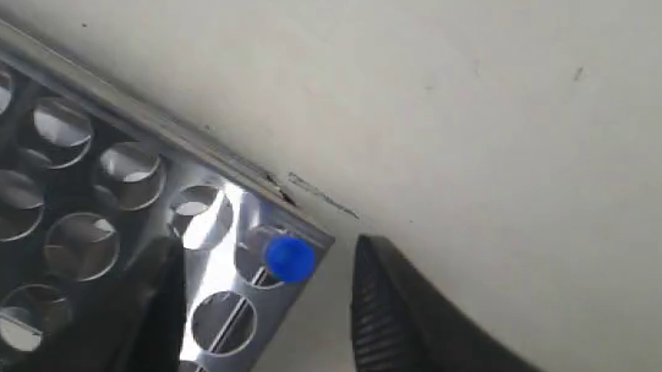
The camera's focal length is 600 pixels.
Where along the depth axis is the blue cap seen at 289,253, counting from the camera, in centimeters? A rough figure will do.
17 cm

